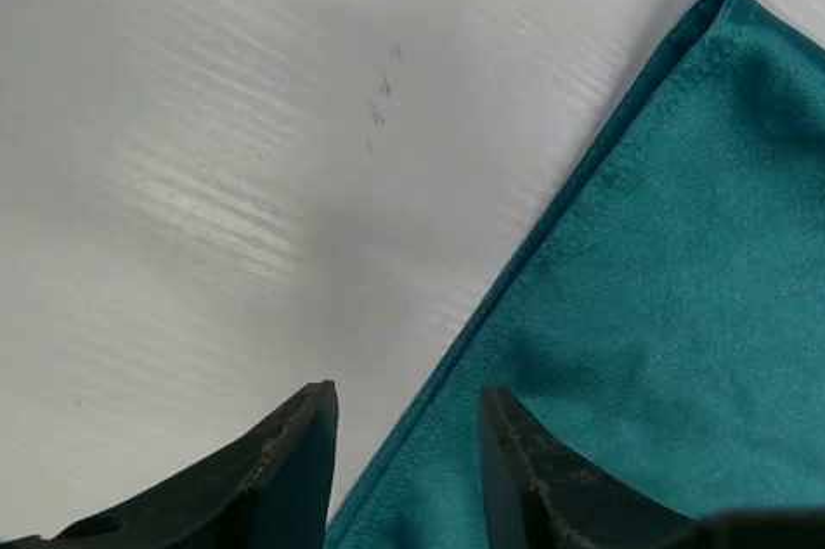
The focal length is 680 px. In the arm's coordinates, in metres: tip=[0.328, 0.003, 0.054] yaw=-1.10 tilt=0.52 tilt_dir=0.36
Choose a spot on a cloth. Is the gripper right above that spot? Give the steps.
Cloth: pixel (737, 312)
Spot straight below the gripper: (402, 323)
Offset right in the image ≈ 0.097 m
Offset up in the image ≈ 0.000 m
Image right, in the arm's axes = (cos(yaw), sin(yaw)) = (cos(-1.10), sin(-1.10)) = (0.454, -0.891)
Image up, in the arm's axes = (-sin(yaw), cos(yaw)) = (0.891, 0.454)
Move = offset right · image right + offset up · image up = 0.097 · (0.454, -0.891) + 0.000 · (0.891, 0.454) = (0.044, -0.086) m
Target = tip + move = (0.328, 0.003) + (0.044, -0.086) = (0.372, -0.083) m
Distance to move = √(0.044² + (-0.086)²) = 0.097 m
Lined up (within 0.02 m)? 0.097 ≥ 0.02, so no
